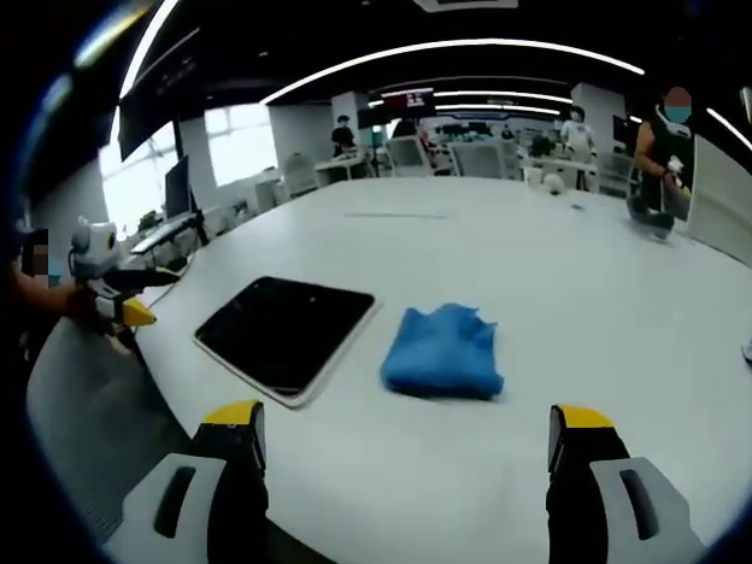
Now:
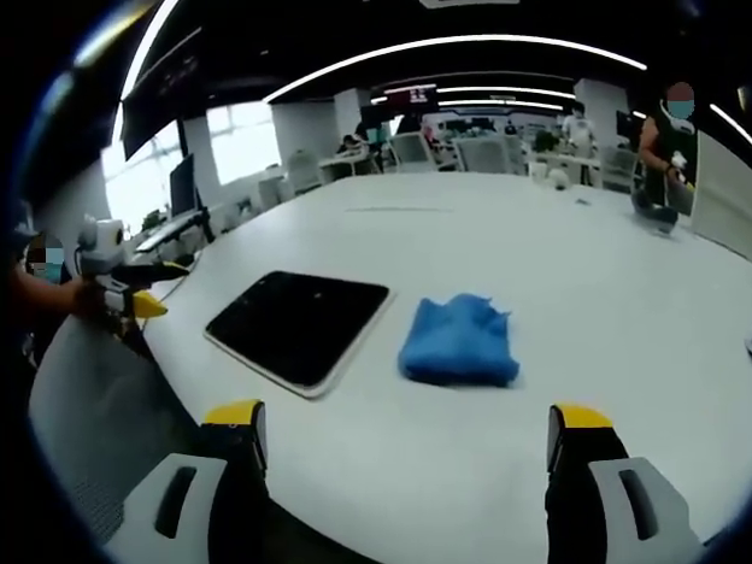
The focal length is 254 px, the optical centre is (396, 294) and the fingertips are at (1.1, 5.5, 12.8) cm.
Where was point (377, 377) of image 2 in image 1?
[360, 388]
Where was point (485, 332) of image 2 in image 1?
[470, 344]
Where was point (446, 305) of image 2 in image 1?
[431, 315]
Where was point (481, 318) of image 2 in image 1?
[467, 329]
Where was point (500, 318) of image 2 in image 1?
[487, 329]
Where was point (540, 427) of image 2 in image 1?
[534, 435]
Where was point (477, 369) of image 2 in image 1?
[461, 383]
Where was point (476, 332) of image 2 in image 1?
[461, 344]
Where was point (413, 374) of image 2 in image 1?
[396, 386]
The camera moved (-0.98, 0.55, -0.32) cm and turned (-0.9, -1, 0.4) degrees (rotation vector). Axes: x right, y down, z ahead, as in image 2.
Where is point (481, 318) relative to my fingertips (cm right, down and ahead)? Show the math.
In image 1: (467, 329)
Lens distortion: small
With the camera's turn undone = (467, 329) rotated by (0.9, 1, -0.4) degrees = (472, 325)
Disparity in x = 472 - 481 = -9 px, too small to triangulate
Depth by eye ≈ 22.3 cm
Right of the camera ≈ 7.8 cm
Down from the camera ≈ 2.3 cm
From the fingertips = (right, down, depth) - fingertips = (7.8, 2.3, 22.3) - (1.1, 5.5, 12.8) = (6.7, -3.2, 9.5) cm
Is that point where the fingertips would close? no
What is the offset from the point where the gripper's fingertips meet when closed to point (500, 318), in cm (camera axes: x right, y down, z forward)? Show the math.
In image 1: (487, 329)
Lens distortion: small
With the camera's turn undone = (487, 329) rotated by (0.9, 1, -0.4) degrees = (492, 325)
Disparity in x = 492 - 500 = -8 px, too small to triangulate
Depth by eye ≈ 22.3 cm
Right of the camera ≈ 9.8 cm
Down from the camera ≈ 2.3 cm
From the fingertips = (right, down, depth) - fingertips = (9.8, 2.3, 22.3) - (1.1, 5.5, 12.8) = (8.7, -3.2, 9.5) cm
Is that point where the fingertips would close? no
